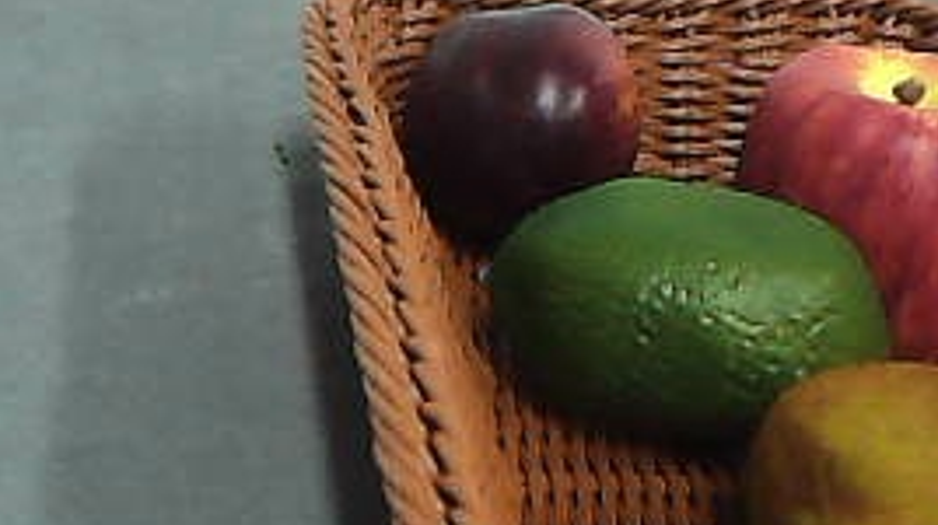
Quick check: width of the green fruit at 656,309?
0.08 meters.
